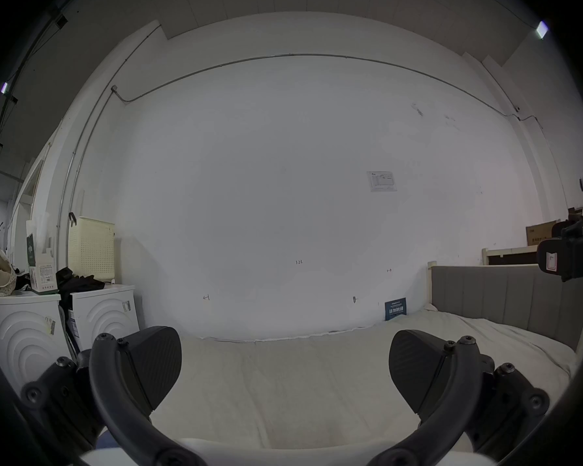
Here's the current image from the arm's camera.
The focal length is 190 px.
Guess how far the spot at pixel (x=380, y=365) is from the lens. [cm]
Roughly 56.9 centimetres.
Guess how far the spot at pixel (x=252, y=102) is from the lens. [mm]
1354 millimetres, roughly.
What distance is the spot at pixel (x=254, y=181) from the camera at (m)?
Approximately 1.244 metres.
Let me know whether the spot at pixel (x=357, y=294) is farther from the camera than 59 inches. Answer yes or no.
No
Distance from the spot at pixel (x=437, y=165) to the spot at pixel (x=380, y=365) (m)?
Best guess: 1.638 metres.
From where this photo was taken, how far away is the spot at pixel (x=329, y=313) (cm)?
About 111.2 centimetres from the camera.
